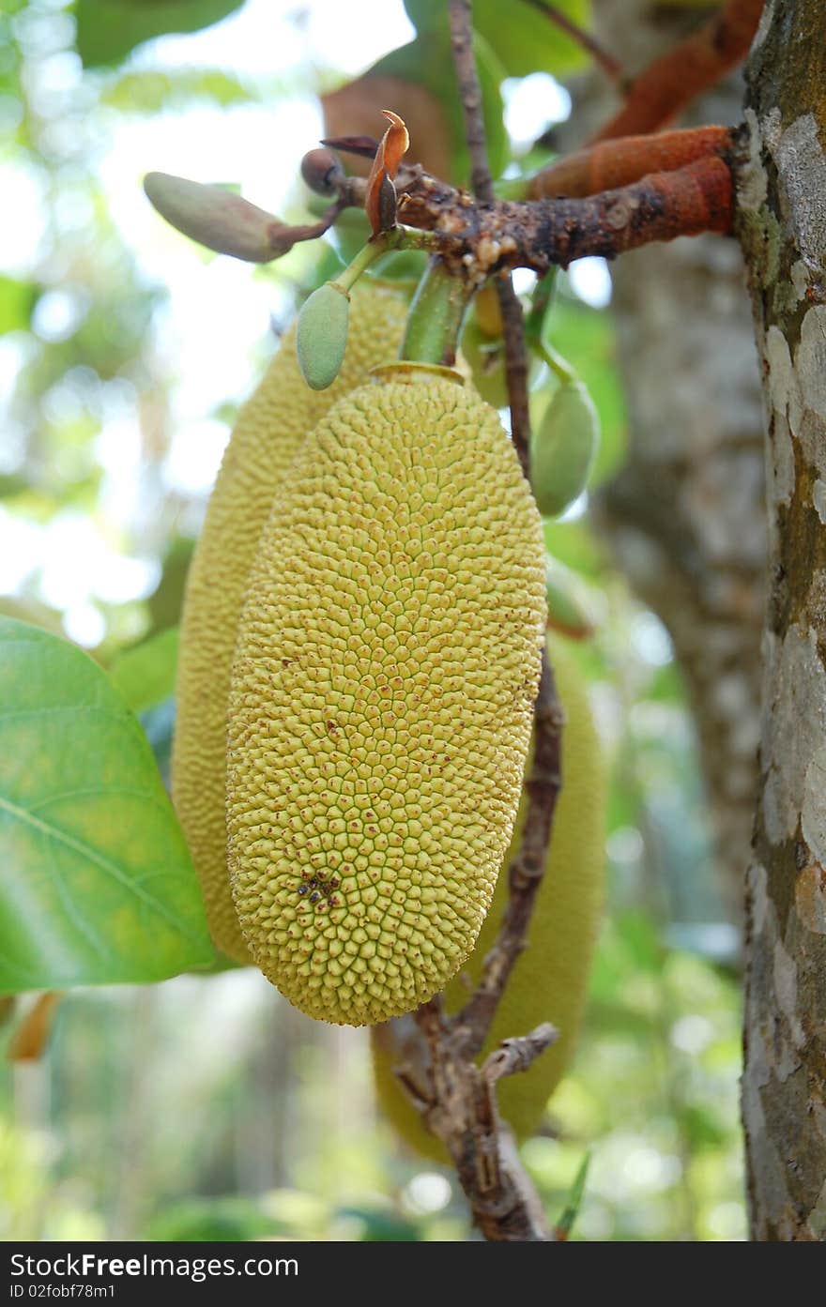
Distance of point (408, 632) from camera < 63 inches? Answer yes or no.
Yes.
Could you work out the distance between the green flower bud at (220, 219) and the tree branch at (569, 220)?
roughly 5.9 inches
Estimate the real-world distance between the brown branch at (523, 865) and the jackfruit at (230, 570).
Close to 7.8 inches.
